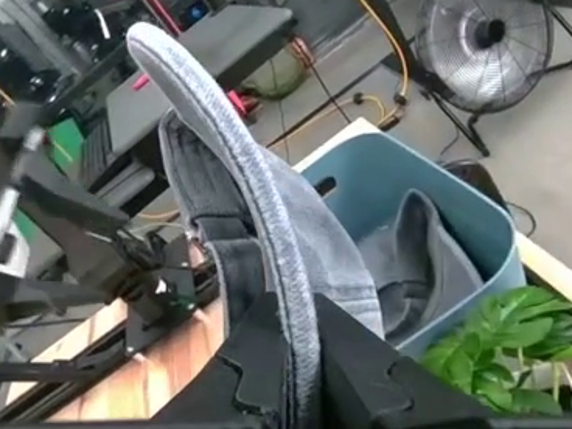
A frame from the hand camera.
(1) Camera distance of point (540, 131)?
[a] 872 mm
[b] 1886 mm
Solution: [b] 1886 mm
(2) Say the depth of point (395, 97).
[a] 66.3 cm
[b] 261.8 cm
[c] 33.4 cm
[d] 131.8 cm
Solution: [b] 261.8 cm
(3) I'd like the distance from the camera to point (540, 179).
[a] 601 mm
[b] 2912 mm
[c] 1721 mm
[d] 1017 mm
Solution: [c] 1721 mm
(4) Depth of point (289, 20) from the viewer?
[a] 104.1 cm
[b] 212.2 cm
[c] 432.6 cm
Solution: [a] 104.1 cm
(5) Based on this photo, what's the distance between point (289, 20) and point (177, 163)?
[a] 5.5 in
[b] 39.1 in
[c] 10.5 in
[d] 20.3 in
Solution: [b] 39.1 in
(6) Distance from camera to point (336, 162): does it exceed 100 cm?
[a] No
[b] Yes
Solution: [a] No
